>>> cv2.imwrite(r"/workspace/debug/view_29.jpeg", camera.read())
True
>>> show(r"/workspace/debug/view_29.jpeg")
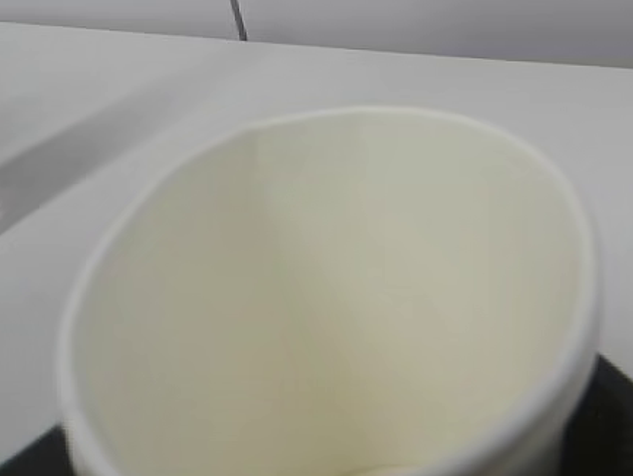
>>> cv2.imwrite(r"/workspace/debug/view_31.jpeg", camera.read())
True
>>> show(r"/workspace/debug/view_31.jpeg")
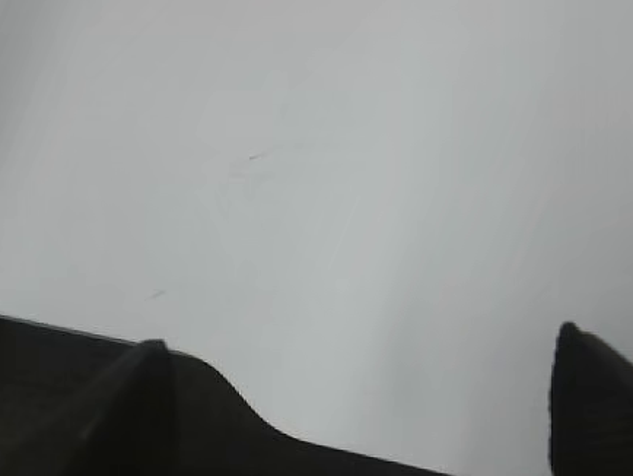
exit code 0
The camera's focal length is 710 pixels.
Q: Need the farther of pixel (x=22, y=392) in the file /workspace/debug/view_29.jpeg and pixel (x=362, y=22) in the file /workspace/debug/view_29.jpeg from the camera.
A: Pixel (x=362, y=22) in the file /workspace/debug/view_29.jpeg is the farther one.
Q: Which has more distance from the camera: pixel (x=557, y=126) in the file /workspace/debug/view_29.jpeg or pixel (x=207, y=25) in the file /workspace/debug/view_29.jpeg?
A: Pixel (x=207, y=25) in the file /workspace/debug/view_29.jpeg lies farther out.
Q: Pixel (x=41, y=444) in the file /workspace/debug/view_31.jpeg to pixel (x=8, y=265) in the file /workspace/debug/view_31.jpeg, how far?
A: It comes to 29.3 cm.
